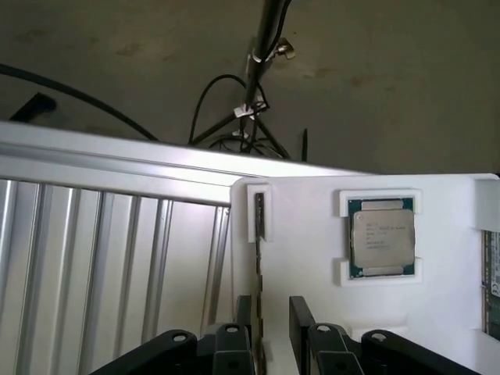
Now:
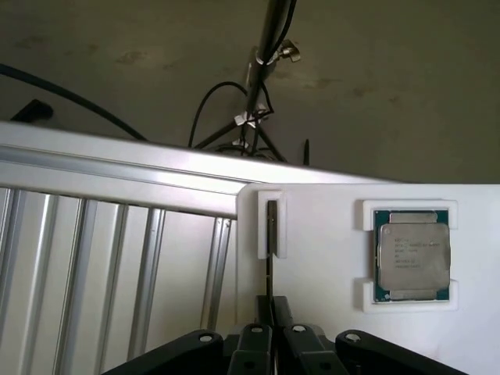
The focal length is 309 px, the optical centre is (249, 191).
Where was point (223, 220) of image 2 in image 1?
[223, 209]
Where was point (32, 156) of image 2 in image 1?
[57, 157]
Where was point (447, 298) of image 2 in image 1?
[412, 272]
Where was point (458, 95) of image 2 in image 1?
[455, 83]
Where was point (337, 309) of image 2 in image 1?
[319, 284]
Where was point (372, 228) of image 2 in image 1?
[347, 215]
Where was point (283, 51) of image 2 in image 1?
[278, 49]
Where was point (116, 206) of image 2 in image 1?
[130, 198]
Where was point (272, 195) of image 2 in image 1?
[259, 188]
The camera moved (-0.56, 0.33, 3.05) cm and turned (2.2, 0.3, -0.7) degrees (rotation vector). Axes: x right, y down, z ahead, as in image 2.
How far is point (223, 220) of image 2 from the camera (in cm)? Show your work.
In image 1: (223, 209)
Lens distortion: small
Without the rotation = (223, 209) rotated by (-2.2, -0.3, 0.7) degrees = (221, 221)
Shift in x = 221 - 223 = -2 px, too small to triangulate
Depth by eye ≈ 18.7 cm
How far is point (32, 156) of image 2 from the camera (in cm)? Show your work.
In image 1: (57, 157)
Lens distortion: small
Without the rotation = (57, 157) rotated by (-2.2, -0.3, 0.7) degrees = (56, 167)
Shift in x = 56 - 32 = 24 px
Pixels from centre = 56 - 249 = -193 px
Depth = (focal length × move right - pixels from centre × move ahead) / shift = (309 × (-0.56) - (-193) × 3.05) / 24 = (-173.04 - (-588.65)) / 24 = 415.61 / 24 = 17.3 cm
